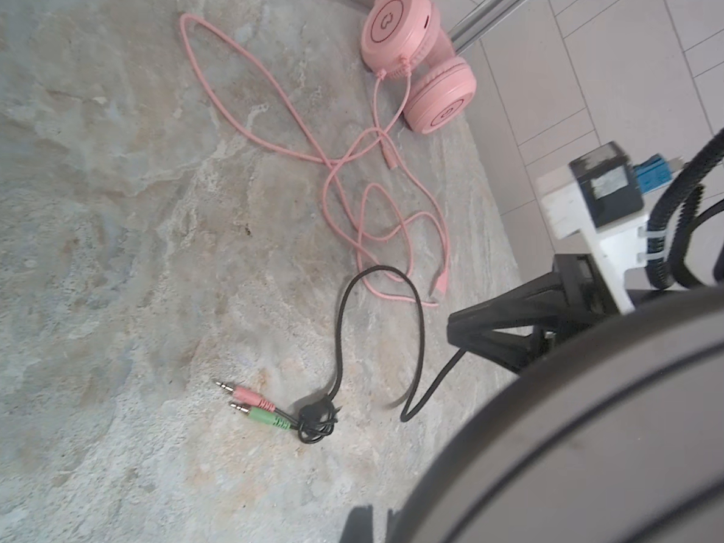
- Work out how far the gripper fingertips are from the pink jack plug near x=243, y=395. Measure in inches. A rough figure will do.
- Around 9 inches to the pink jack plug near x=243, y=395.
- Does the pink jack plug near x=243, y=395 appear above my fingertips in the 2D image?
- Yes.
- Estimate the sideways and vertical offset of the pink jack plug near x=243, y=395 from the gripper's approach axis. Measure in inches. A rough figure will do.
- The in-plane displacement from the gripper axis to the pink jack plug near x=243, y=395 amounts to 4 inches left and 4 inches down.
